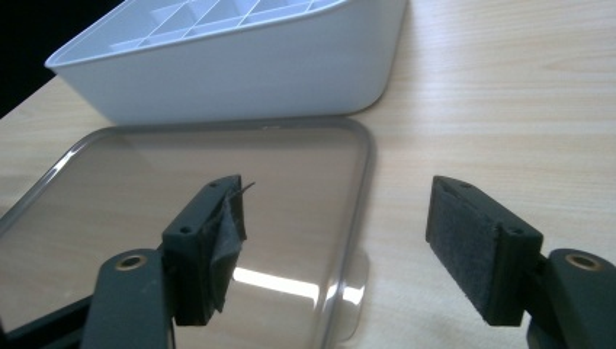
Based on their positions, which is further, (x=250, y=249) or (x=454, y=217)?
(x=250, y=249)

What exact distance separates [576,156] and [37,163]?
46.0cm

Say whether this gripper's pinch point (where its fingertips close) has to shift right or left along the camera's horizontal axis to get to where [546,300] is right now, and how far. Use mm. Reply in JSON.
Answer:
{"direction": "right", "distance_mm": 40}

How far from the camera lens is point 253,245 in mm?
190

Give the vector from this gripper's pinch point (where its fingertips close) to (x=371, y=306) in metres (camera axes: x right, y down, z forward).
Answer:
(0.021, 0.056, 0.037)

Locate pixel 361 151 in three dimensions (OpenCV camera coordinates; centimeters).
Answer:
(3.6, -1.5, 21.2)

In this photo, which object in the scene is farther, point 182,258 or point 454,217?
point 454,217

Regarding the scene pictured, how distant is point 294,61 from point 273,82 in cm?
2.6

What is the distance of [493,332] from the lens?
12.9cm

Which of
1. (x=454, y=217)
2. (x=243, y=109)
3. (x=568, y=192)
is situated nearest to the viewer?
(x=454, y=217)

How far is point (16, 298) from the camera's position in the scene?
0.713ft

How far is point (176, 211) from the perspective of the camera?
0.227 meters

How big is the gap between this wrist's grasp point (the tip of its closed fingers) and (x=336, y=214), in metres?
0.077

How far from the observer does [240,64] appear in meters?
0.222

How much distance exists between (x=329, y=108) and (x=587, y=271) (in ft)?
0.616

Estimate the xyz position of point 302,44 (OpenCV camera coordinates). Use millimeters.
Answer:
(-3, -80, 195)

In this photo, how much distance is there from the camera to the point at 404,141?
0.206m

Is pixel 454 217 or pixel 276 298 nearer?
pixel 454 217

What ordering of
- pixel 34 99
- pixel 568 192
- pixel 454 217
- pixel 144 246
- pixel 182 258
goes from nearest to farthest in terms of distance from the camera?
pixel 182 258, pixel 454 217, pixel 568 192, pixel 144 246, pixel 34 99

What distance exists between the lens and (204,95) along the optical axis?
0.850ft

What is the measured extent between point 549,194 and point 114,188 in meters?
0.305

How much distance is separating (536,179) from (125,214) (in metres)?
0.272

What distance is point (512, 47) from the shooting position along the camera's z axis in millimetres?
233

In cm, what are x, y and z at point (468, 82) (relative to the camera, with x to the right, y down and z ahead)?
(11.4, -6.5, 22.3)

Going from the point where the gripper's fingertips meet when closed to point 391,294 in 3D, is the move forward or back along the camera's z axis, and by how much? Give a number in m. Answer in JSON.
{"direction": "forward", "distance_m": 0.037}

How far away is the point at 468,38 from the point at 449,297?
8.33 inches

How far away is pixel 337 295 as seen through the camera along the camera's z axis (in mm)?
156
